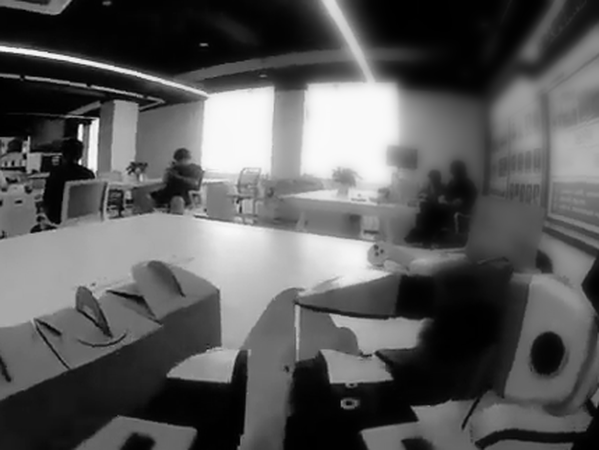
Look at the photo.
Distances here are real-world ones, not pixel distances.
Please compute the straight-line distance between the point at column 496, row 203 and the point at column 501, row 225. 0.19 m
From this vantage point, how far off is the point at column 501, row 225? About 1.41 m.
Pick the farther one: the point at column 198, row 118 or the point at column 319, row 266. The point at column 198, row 118 sits farther back.
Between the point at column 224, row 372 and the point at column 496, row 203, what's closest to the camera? The point at column 224, row 372 is in front.
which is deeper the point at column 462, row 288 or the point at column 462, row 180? That would be the point at column 462, row 180.
